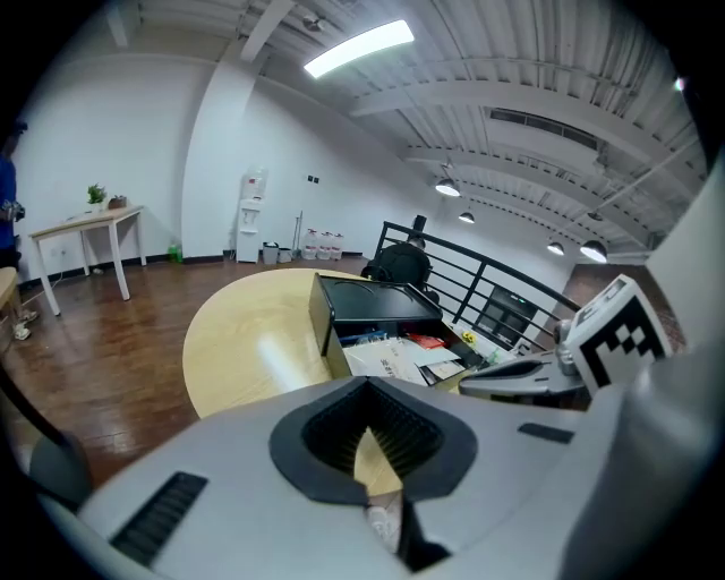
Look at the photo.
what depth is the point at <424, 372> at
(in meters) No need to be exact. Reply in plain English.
The distance between the lens and the point at <424, 372> is 0.2 m.
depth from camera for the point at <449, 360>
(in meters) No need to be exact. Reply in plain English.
Judging by eye, the point at <449, 360> is 0.3 m from the camera.
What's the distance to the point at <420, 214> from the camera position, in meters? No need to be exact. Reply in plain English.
From the lens, the point at <420, 214> is about 5.0 m away.
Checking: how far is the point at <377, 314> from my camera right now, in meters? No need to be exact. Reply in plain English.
Relative to the camera, the point at <377, 314> sits at a depth of 0.3 m.
